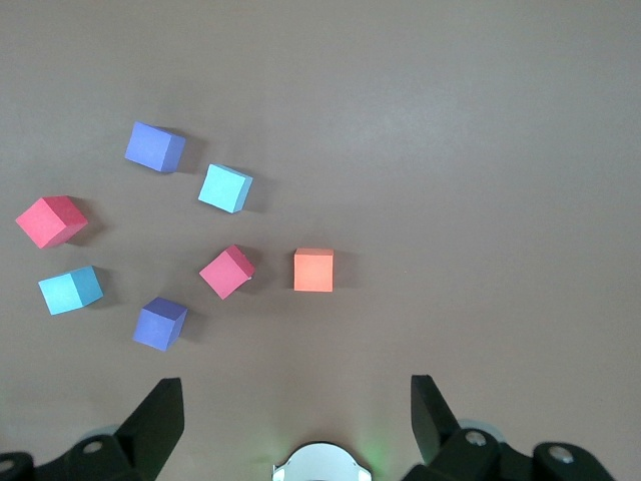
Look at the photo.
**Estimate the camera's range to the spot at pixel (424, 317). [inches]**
27.2

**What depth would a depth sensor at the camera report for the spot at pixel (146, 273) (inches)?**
27.2

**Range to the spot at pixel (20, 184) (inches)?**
26.3

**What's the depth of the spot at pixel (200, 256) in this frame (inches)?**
26.9

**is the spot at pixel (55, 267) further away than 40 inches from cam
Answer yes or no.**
no

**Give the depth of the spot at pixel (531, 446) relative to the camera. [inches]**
28.7

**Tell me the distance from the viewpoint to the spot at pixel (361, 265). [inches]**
26.6

